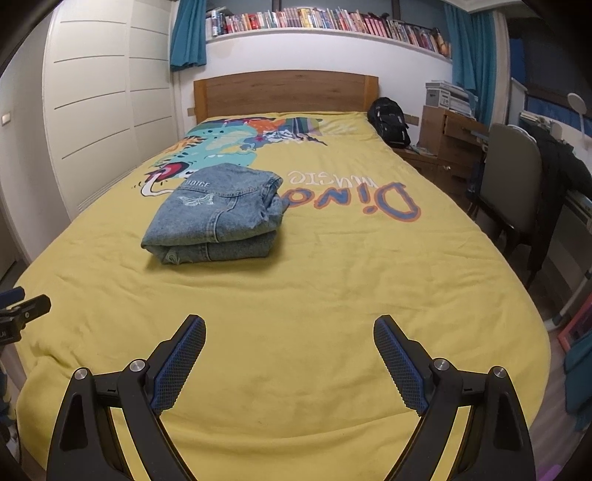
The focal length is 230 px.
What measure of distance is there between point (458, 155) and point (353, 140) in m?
1.001

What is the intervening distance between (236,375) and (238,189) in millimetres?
362

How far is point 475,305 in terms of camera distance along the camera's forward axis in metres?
0.277

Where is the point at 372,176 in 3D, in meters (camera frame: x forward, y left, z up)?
(0.710, -0.274, 0.254)

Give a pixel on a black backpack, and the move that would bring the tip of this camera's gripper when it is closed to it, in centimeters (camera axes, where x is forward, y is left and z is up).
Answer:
[390,120], offset (130.9, -76.0, 105.1)

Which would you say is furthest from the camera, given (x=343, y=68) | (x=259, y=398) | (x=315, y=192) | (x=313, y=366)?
(x=343, y=68)

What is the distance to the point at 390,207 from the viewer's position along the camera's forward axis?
52.5 cm

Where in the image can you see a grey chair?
[514, 184]

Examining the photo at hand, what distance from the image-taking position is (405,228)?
449mm

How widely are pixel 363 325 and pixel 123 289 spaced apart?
1.289 feet

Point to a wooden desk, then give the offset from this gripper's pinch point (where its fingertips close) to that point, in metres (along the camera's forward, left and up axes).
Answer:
(448,136), offset (1.159, -1.207, 0.925)

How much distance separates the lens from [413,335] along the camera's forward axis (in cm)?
25.9

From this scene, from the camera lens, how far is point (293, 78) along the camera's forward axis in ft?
4.907

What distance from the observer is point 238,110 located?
1.687 metres

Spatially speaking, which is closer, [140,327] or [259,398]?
[259,398]

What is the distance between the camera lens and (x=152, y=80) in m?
1.225

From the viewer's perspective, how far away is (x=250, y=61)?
143.9cm

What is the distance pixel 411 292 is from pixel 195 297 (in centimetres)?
32.8

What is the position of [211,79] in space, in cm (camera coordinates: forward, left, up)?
(151.6, 72.2, 154.5)

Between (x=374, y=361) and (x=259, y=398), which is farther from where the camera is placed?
(x=374, y=361)
